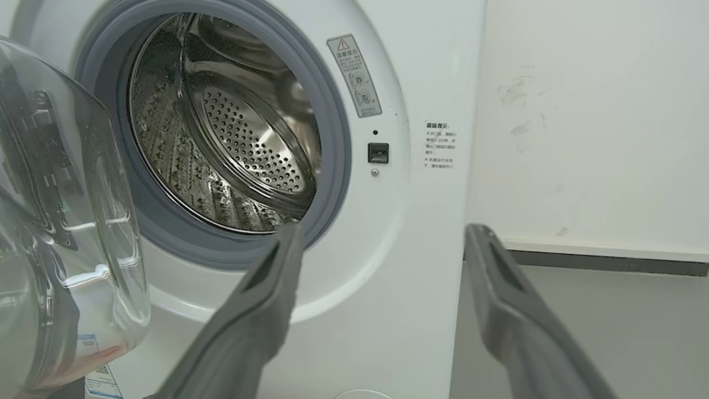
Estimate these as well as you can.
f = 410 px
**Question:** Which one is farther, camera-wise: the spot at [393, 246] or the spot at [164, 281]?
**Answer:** the spot at [164, 281]

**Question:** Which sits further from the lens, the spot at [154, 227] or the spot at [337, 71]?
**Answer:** the spot at [154, 227]

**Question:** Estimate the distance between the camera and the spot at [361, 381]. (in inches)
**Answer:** approx. 22.3 inches

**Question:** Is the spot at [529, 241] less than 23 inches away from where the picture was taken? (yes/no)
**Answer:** no

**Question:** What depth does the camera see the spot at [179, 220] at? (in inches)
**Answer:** approx. 23.4 inches

